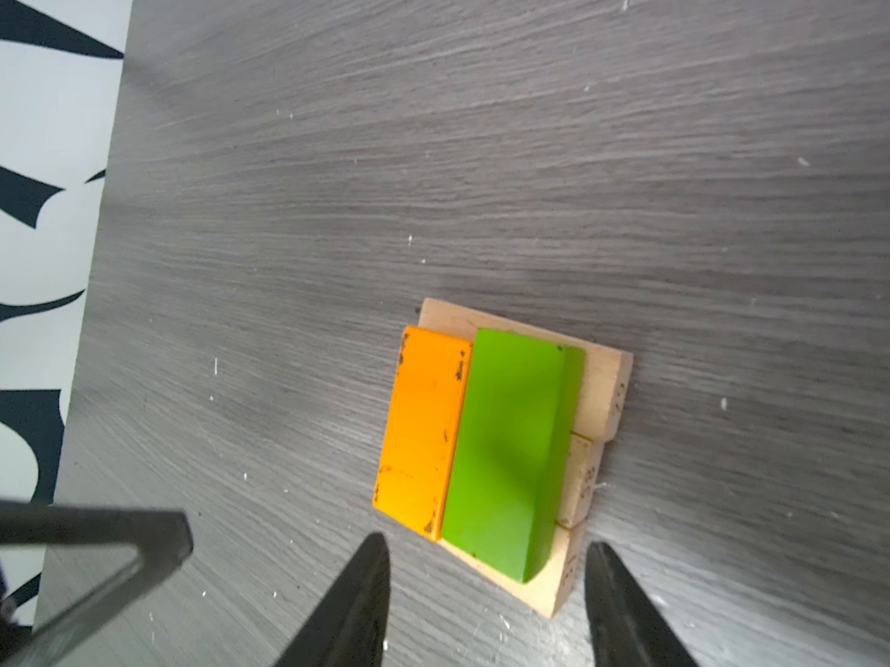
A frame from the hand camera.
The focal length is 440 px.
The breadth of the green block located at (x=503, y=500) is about 31 millimetres.
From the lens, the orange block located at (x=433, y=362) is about 136 millimetres away.
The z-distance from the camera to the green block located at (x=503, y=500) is 118 millimetres.
